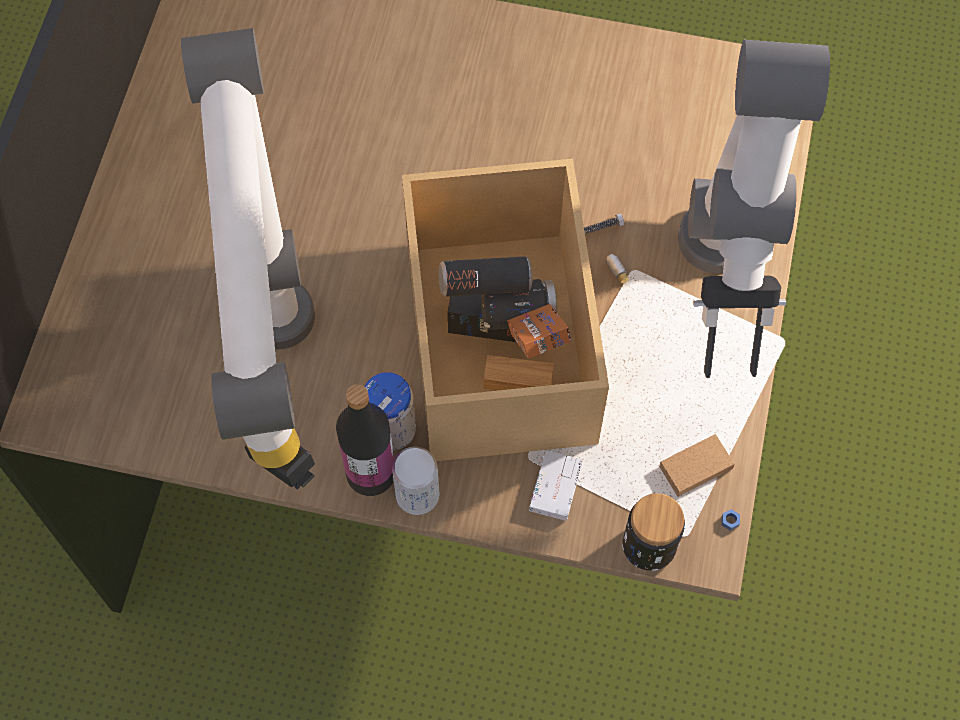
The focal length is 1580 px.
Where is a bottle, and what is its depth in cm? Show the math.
Location: (365, 444)
Opposite edges: (339, 445), (390, 434)
Span in the image = sqrt((390 - 339)**2 + (445 - 434)**2) = 52 px
True span ~ 7.3 cm
Depth = focal length * true span / span in the image = 1580 * 7.3 / 52 = 221.8 cm
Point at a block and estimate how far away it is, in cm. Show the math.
Location: (516, 373)
Opposite edges: (485, 371), (551, 380)
Span in the image = sqrt((551 - 485)**2 + (380 - 371)**2) = 67 px
True span ~ 10.2 cm
Depth = focal length * true span / span in the image = 1580 * 10.2 / 67 = 240.5 cm
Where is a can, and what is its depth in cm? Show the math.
Location: (416, 480)
Opposite edges: (394, 482), (437, 479)
Span in the image = sqrt((437 - 394)**2 + (482 - 479)**2) = 43 px
True span ~ 6.2 cm
Depth = focal length * true span / span in the image = 1580 * 6.2 / 43 = 227.8 cm
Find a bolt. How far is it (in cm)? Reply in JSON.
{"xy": [605, 224], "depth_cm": 258.1}
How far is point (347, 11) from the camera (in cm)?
277.5
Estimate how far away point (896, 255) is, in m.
3.645
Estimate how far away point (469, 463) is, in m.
2.420
